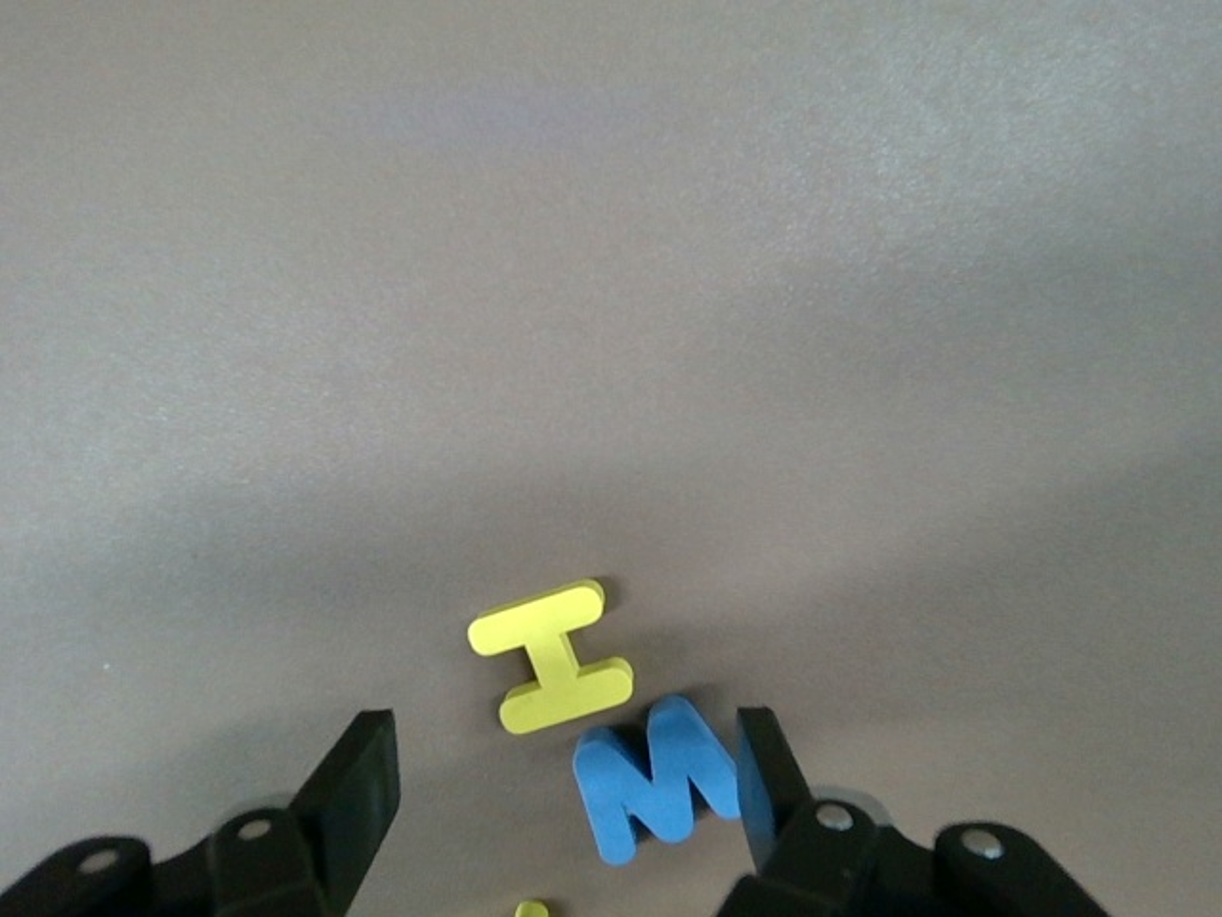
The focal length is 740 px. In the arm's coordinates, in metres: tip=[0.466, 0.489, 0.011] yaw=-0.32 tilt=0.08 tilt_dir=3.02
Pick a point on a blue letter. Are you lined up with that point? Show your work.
Blue letter: at (690, 759)
Spot straight below the gripper: (570, 718)
Error right in the image: about 0.027 m
Error up in the image: about -0.010 m
Image right, in the arm's axes = (cos(yaw), sin(yaw)) = (cos(-0.32), sin(-0.32)) = (0.949, -0.315)
Image up, in the arm's axes = (-sin(yaw), cos(yaw)) = (0.315, 0.949)
Move = error right * image right + error up * image up = 0.027 * (0.949, -0.315) + (-0.010) * (0.315, 0.949) = (0.022, -0.018) m
Target = tip + move = (0.466, 0.489) + (0.022, -0.018) = (0.488, 0.471) m
Length of the move = sqrt(0.022^2 + (-0.018)^2) = 0.028 m
Lined up (within 0.02 m)? 0.028 >= 0.02, so no
